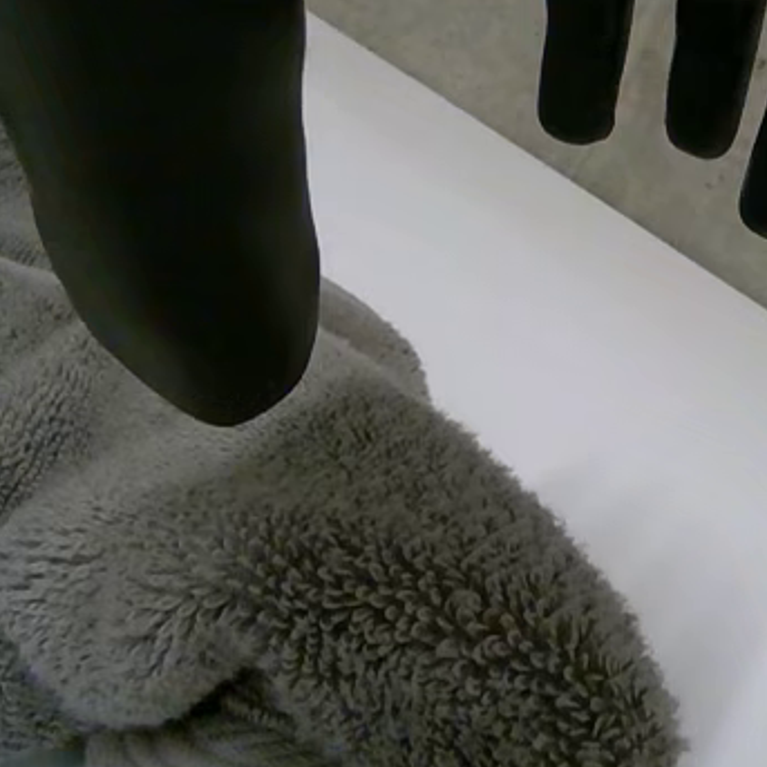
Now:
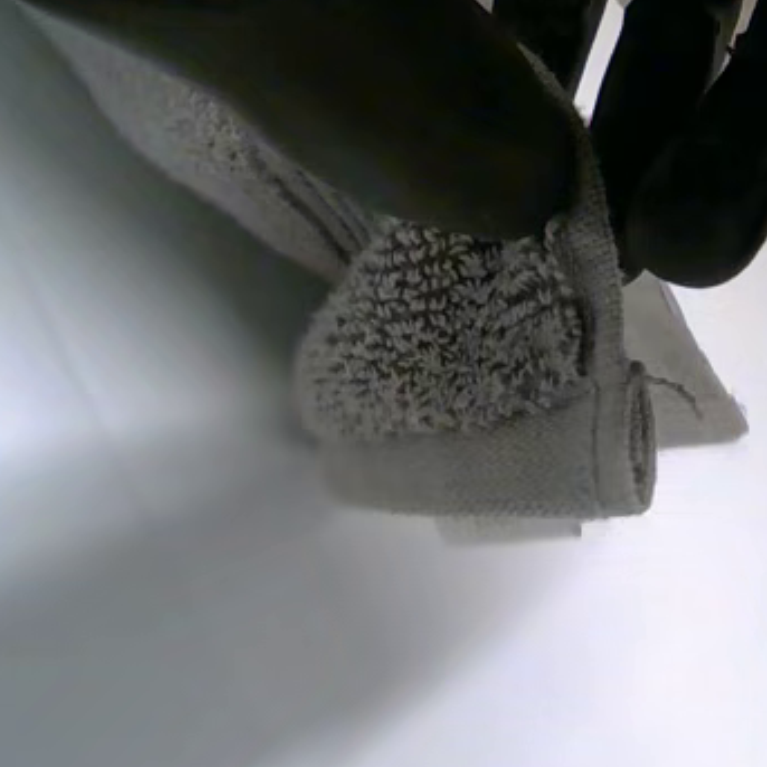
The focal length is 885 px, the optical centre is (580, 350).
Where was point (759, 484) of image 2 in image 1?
out of view
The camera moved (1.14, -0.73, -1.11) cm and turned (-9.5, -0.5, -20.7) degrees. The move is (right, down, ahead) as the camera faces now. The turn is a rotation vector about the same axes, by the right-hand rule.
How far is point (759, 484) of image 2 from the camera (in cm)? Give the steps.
Match in image 1: out of view, so can't triangulate
Estimated depth ≈ 45.1 cm
